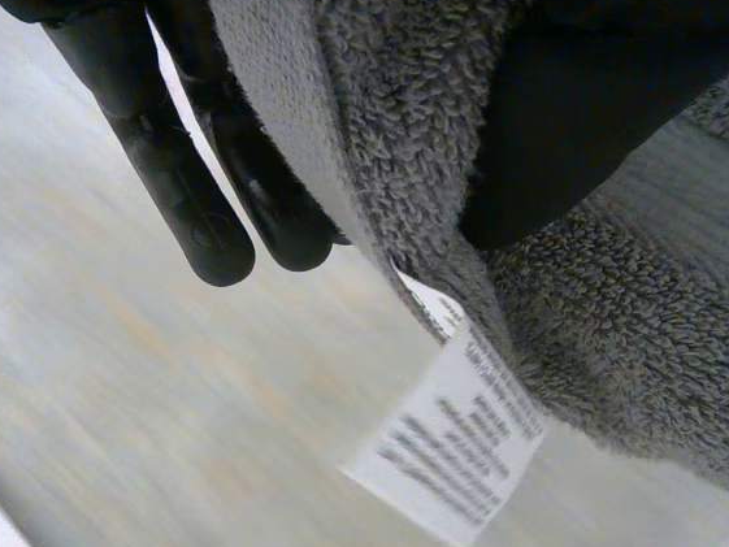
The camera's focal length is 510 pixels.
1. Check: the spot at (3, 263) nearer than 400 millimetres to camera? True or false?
False.
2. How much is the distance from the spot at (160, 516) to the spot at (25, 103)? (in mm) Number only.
530
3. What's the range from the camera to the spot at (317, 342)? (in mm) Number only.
542
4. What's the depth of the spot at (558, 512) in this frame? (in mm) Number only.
489
